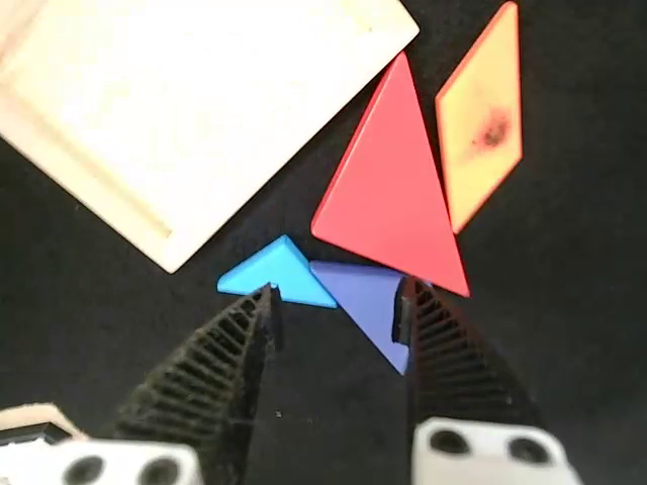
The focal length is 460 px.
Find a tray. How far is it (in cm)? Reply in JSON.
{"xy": [193, 112], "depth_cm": 15.6}
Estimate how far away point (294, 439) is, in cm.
22.5
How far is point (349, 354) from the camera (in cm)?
20.2
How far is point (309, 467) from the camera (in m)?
0.234
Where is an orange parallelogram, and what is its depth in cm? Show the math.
Pixel: (480, 121)
Opposite edges: (437, 118), (521, 116)
Size in the image = √((521 − 437)² + (118 − 116)²) = 84 px
Physical size ≈ 2.6 cm
Depth = focal length × physical size ÷ size in the image = 460 × 2.6 ÷ 84 = 14.2 cm
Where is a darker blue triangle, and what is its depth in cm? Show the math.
Pixel: (366, 301)
Opposite edges: (353, 320), (403, 276)
Size in the image = √((403 − 353)² + (320 − 276)²) = 67 px
Physical size ≈ 2.8 cm
Depth = focal length × physical size ÷ size in the image = 460 × 2.8 ÷ 67 = 19.2 cm
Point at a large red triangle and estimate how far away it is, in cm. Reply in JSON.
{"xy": [389, 193], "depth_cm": 16.4}
